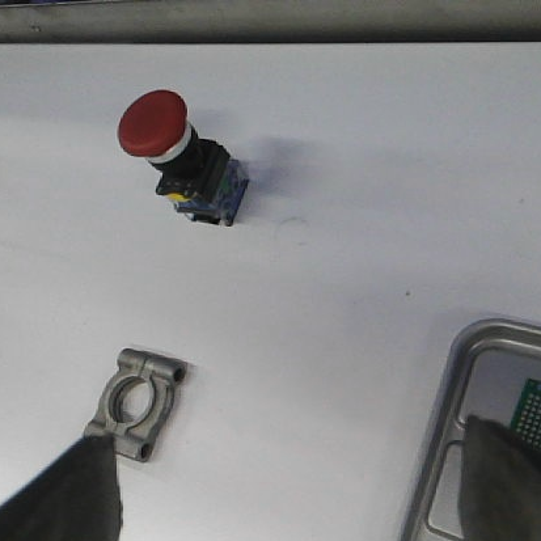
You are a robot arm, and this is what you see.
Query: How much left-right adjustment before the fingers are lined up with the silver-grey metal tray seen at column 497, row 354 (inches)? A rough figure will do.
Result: From here, 4 inches to the right.
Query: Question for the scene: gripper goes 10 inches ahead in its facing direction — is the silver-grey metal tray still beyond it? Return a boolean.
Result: False
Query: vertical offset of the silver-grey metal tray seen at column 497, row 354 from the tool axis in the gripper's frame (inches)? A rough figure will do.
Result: Move the gripper 2 inches down.
